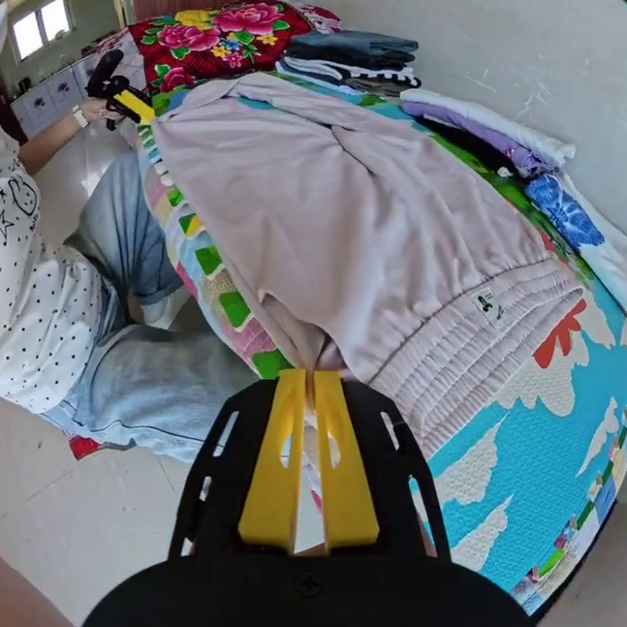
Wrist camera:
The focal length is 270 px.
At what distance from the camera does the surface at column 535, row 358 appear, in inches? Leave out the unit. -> 14.3
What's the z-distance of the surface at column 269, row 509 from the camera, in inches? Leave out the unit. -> 2.2
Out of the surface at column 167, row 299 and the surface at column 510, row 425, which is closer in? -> surface at column 510, row 425
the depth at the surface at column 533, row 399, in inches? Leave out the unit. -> 12.7
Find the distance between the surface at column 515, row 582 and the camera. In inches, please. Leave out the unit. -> 7.1
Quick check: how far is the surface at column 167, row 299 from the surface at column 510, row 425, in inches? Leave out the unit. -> 49.7
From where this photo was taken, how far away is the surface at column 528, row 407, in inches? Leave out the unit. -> 12.5
